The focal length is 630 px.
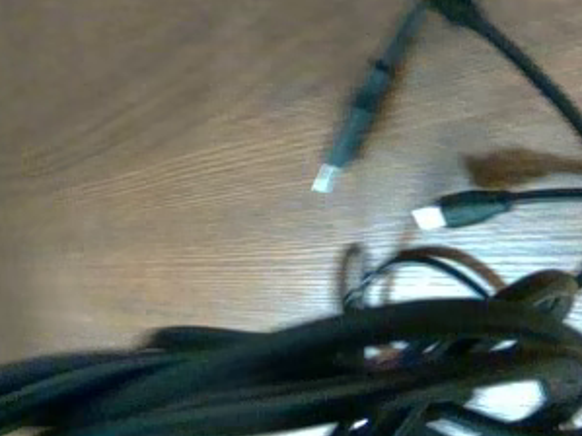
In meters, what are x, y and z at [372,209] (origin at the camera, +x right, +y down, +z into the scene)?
(0.029, -0.003, 0.218)

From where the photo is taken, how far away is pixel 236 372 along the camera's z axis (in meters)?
0.095

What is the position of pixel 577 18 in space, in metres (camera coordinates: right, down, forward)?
(0.067, -0.047, 0.146)

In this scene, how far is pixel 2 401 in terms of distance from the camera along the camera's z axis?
0.099m

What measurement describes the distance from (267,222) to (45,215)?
240mm

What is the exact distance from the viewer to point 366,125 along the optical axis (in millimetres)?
205

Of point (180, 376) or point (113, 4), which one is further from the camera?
point (113, 4)

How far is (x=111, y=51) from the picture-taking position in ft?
0.992

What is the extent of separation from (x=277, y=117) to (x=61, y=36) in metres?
0.157

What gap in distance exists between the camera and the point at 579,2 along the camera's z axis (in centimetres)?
14.5

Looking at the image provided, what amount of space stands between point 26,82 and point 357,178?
0.830 ft

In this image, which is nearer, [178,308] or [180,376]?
[180,376]

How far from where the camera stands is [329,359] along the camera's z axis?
0.095 metres

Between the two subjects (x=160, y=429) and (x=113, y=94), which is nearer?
(x=160, y=429)

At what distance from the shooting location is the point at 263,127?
244 millimetres

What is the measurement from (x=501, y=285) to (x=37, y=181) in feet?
1.113

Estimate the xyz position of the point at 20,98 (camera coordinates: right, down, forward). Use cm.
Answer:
(-16.5, -7.3, 40.1)

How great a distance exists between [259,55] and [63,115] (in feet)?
0.590

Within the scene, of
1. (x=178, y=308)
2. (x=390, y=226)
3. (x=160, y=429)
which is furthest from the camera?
(x=178, y=308)

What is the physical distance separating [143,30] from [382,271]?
0.483 feet

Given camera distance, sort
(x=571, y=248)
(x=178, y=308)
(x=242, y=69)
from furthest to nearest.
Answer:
1. (x=178, y=308)
2. (x=242, y=69)
3. (x=571, y=248)

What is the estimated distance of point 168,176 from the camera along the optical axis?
1.011ft

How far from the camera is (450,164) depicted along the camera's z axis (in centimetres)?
18.7
